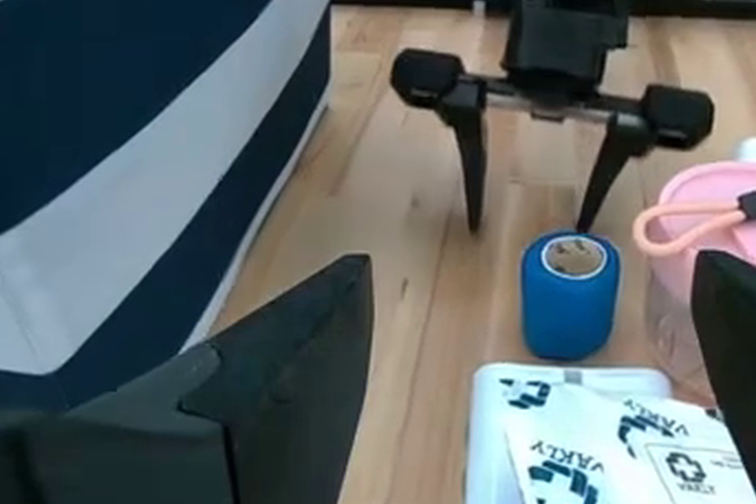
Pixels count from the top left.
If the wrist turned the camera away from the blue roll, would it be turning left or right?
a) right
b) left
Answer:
b
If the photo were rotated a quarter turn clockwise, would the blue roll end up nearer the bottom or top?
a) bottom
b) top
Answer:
a
